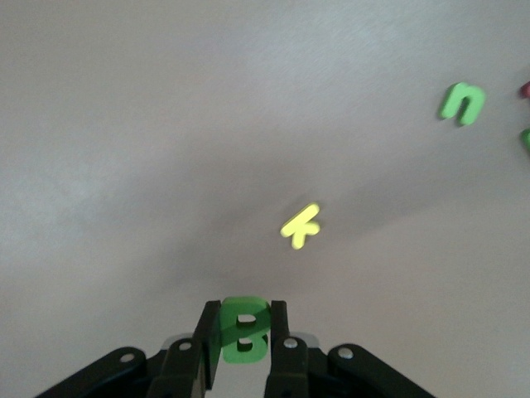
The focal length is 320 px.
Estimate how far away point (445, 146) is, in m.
0.231
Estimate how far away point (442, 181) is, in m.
0.238
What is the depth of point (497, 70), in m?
0.216
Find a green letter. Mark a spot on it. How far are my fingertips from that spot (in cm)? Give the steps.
Where the fingertips would meet: pixel (245, 317), depth ≈ 16.4 cm
Green letter: pixel (466, 95), depth ≈ 21.5 cm
Ahead = object depth − fingertip depth = 21.5 − 16.4 = 5.1 cm
Right of the fingertips ≈ 14.6 cm
Down from the fingertips ≈ -13.0 cm
Total distance = √(ahead² + right² + down²) = √(5.1² + 14.6² + (-13.0)²) = 20.2 cm
